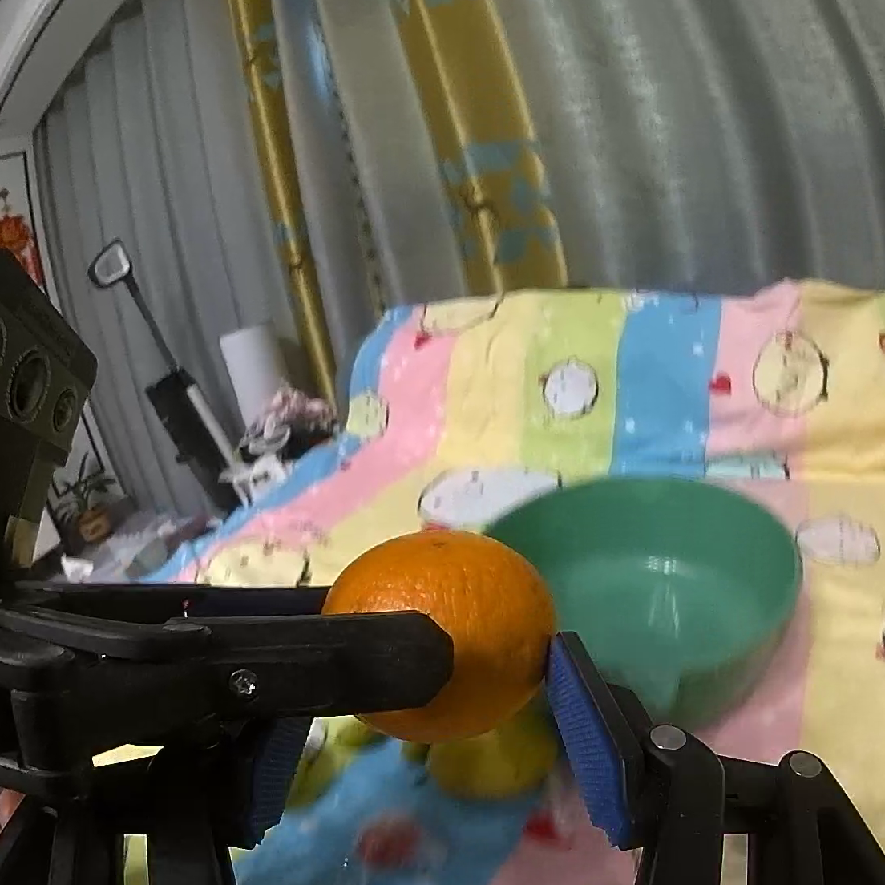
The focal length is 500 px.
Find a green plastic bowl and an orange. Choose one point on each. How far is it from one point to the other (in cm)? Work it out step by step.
Green plastic bowl: pixel (676, 579), depth ≈ 34.1 cm
Orange: pixel (475, 586), depth ≈ 11.6 cm
Offset in the image plane ≈ 17.6 cm
Depth offset = 34.1 - 11.6 = 22.5 cm
Distance = sqrt(offset in the image plane^2 + depth offset^2) = sqrt(17.6^2 + 22.5^2) = 28.6 cm
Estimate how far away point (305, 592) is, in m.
0.156
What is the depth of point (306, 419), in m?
0.944
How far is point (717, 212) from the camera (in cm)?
69.7
